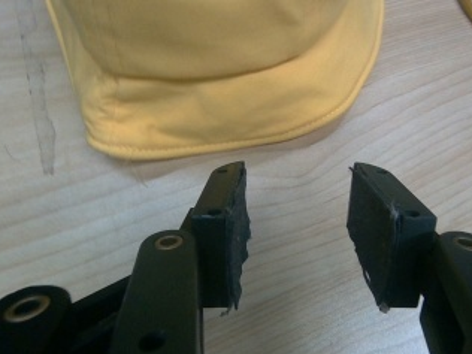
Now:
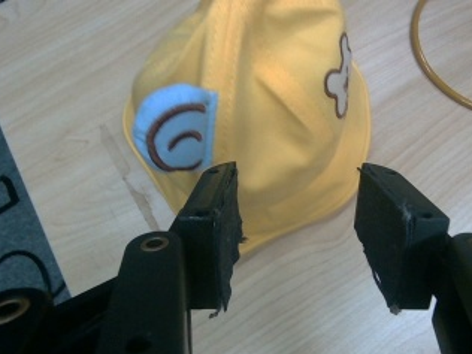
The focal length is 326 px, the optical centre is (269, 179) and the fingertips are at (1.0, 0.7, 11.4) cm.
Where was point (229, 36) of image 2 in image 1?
out of view
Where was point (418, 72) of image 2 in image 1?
[454, 5]
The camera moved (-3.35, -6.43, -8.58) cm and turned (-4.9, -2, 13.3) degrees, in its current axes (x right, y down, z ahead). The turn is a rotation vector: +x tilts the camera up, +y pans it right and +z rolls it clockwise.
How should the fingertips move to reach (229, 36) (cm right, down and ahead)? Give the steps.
Same point in image 1: out of view, so can't triangulate
Depth ≈ 14.9 cm
Right of the camera = (x - centre x) · depth / focal length = (229 - 269) · 14.9 / 326 = -1.8 cm
Down from the camera = (y - centre y) · depth / focal length = (36 - 179) · 14.9 / 326 = -6.5 cm
From the fingertips = (right, down, depth) - fingertips = (-1.8, -6.5, 14.9) - (1.0, 0.7, 11.4) = (-2.8, -7.2, 3.5) cm
Is that point where the fingertips would close? no
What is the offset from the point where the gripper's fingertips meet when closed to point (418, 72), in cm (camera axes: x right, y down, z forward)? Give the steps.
Same point in image 1: (454, 5)
Lens distortion: small
Corrected for the turn = (454, 5) rotated by (4.9, 2, -13.3) degrees = (428, -80)
Parallax in y = -80 - 72 = -152 px
Pixels from centre = -80 - 179 = -259 px
Depth = (focal length · move down - pixels from centre · move ahead) / parallax = (326 · (-6.43) - (-259) · (-8.58)) / (-152) = (-2096.18 - 2222.22) / (-152) = -4318.4 / (-152) = 28.4 cm
Right of the camera ≈ 13.2 cm
Down from the camera ≈ -9.4 cm
From the fingertips = (right, down, depth) - fingertips = (13.2, -9.4, 28.4) - (1.0, 0.7, 11.4) = (12.2, -10.1, 17.0) cm
Is that point where the fingertips would close? no
